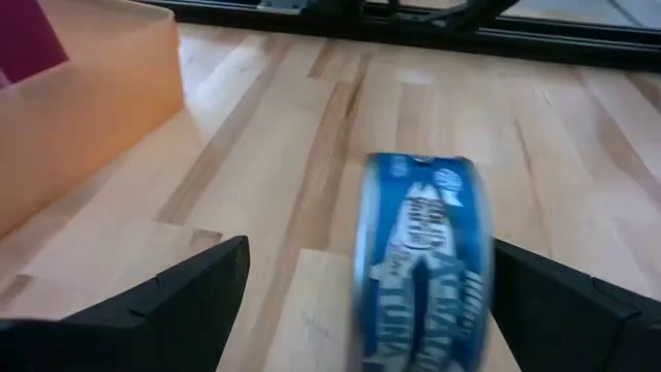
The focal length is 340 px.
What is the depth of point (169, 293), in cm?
6.6
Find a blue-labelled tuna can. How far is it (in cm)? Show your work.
Location: (423, 257)
Edge pixels: (355, 261), (492, 270)
Span in the image = sqrt((492 - 355)^2 + (270 - 261)^2) = 137 px
Real span: about 3.4 cm
Depth = focal length * real span / span in the image = 340 * 3.4 / 137 = 8.4 cm
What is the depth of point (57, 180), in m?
0.190
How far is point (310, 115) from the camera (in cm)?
26.5
